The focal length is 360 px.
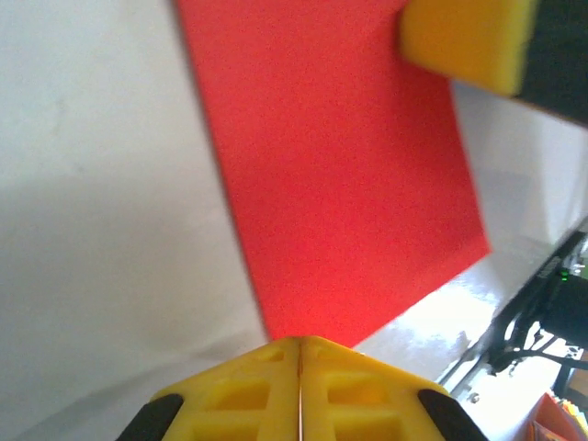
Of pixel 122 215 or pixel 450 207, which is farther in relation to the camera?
pixel 450 207

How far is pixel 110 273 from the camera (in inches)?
3.06

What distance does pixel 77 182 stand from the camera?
68mm

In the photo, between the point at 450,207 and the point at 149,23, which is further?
the point at 450,207

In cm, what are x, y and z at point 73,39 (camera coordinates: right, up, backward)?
(-3.8, 3.1, -6.1)

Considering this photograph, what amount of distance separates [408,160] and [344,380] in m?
0.092

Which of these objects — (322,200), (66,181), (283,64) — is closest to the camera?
(66,181)

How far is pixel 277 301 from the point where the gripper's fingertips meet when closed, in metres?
0.023

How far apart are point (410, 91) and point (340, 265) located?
0.066 m

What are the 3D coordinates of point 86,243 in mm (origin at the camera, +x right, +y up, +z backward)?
(-42, -5, -73)

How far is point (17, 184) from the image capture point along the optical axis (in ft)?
0.205

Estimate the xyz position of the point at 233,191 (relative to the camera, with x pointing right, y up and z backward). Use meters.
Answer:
(-0.015, 0.007, -0.092)

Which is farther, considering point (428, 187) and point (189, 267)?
point (428, 187)

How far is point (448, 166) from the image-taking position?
0.159m

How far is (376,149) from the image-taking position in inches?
4.81

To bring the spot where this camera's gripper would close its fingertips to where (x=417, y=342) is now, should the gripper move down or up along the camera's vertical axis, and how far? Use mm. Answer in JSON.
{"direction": "down", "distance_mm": 33}

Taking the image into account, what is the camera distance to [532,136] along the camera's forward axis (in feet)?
0.714

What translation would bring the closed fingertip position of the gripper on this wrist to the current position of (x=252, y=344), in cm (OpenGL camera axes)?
(-1.5, -0.4, -2.0)

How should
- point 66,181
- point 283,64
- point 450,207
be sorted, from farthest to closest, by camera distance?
1. point 450,207
2. point 283,64
3. point 66,181

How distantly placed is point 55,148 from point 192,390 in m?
0.050

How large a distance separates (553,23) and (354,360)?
0.088 metres

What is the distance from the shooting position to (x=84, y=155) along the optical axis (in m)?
0.068

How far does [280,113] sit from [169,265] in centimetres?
4.7

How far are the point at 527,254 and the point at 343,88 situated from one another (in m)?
0.267

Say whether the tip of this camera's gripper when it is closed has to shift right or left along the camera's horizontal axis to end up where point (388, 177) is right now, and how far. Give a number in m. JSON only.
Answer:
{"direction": "right", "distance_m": 0.033}

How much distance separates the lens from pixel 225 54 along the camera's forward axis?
79mm

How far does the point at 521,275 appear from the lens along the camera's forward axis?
300 mm
